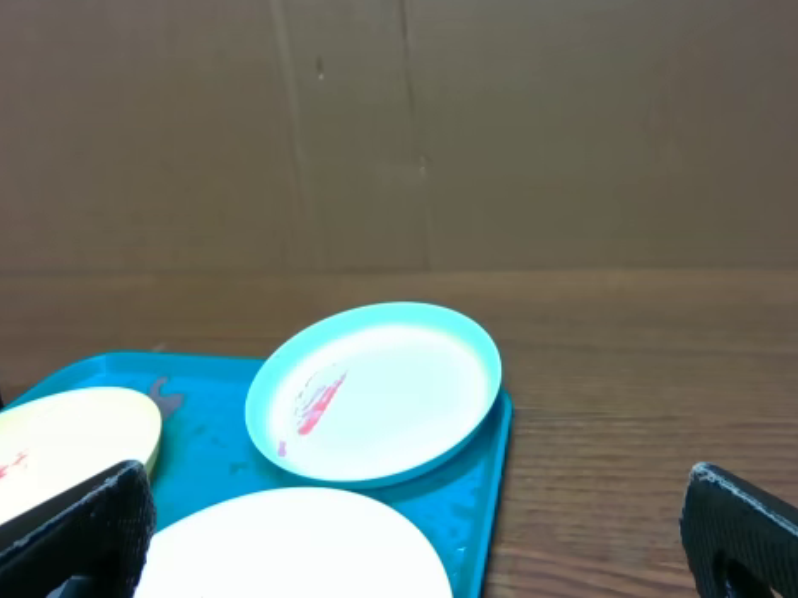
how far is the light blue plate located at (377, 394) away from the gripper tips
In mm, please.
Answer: 326 mm.
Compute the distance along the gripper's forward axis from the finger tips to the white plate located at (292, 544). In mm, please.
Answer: 146 mm.
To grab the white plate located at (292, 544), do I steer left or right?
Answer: Left.
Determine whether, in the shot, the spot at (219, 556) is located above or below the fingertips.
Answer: Below.
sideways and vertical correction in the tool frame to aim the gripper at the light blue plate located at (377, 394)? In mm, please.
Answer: Left: 30 mm, down: 174 mm.
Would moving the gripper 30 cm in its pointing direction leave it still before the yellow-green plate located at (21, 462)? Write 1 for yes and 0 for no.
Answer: 0
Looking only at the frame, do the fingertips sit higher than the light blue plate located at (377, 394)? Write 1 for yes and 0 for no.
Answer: 0.
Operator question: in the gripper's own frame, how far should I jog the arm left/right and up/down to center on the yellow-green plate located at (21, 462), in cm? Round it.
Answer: Left: 29 cm, down: 21 cm.
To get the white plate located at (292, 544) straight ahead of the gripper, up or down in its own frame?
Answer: Down.
